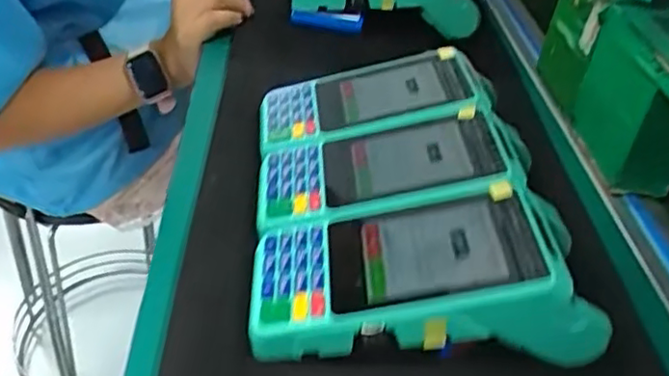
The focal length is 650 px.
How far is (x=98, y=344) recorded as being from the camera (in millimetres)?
1346

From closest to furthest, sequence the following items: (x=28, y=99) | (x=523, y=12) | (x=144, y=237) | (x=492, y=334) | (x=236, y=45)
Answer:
(x=492, y=334)
(x=236, y=45)
(x=28, y=99)
(x=523, y=12)
(x=144, y=237)

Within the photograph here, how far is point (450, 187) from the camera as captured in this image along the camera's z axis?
344 mm

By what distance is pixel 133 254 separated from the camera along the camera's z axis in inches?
52.36

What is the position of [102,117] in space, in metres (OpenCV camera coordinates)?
(-0.229, -0.070, 0.646)

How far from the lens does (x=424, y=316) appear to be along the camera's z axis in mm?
292

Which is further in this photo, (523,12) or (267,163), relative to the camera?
(523,12)

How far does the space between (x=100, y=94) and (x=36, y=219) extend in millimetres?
277

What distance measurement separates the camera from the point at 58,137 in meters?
0.666

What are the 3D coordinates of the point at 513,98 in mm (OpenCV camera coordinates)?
(143, -71, 522)

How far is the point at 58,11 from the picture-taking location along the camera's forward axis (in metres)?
0.584

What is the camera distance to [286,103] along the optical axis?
17.52 inches

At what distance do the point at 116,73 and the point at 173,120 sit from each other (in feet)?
0.282

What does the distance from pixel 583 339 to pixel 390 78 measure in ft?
0.712

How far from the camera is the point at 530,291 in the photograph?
28.2 cm

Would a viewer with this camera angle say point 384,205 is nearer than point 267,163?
Yes

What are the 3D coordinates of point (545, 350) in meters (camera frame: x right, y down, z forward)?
(0.099, 0.076, 0.306)

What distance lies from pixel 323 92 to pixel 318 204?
0.135 meters

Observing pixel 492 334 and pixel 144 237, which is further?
pixel 144 237

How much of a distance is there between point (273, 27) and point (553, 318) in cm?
38.1

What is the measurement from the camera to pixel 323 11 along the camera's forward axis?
1.879 feet

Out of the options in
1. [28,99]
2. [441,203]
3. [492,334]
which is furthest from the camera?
[28,99]

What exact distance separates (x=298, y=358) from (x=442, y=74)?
0.697ft
